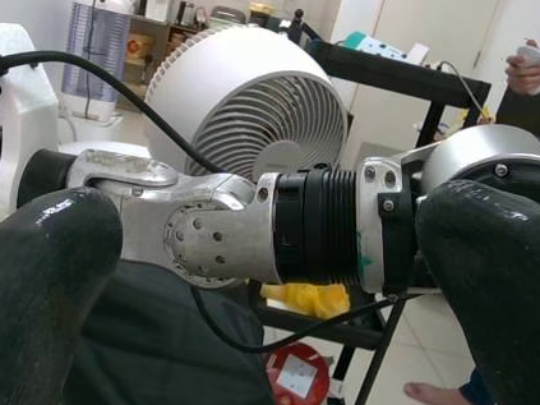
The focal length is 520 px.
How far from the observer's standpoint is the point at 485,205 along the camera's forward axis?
0.087 m

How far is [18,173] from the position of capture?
0.231 m

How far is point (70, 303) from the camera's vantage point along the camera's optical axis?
0.241 ft

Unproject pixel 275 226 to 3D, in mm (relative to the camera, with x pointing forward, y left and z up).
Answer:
(236, -1, -11)

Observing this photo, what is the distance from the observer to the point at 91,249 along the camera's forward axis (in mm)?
80

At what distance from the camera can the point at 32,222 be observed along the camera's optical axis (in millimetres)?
75

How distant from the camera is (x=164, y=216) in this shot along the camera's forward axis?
254 mm

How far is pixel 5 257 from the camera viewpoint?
0.066 meters

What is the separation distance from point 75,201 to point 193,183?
180 mm

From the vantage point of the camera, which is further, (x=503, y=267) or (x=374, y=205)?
(x=374, y=205)

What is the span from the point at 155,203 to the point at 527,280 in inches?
7.82

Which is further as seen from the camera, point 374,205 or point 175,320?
point 175,320

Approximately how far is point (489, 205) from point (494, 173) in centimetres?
14.7

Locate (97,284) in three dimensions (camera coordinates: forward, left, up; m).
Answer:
(0.085, 0.029, -0.014)

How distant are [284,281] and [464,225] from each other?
0.538ft

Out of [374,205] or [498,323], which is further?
[374,205]

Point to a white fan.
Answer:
[249, 105]

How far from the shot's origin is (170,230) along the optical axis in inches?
10.01
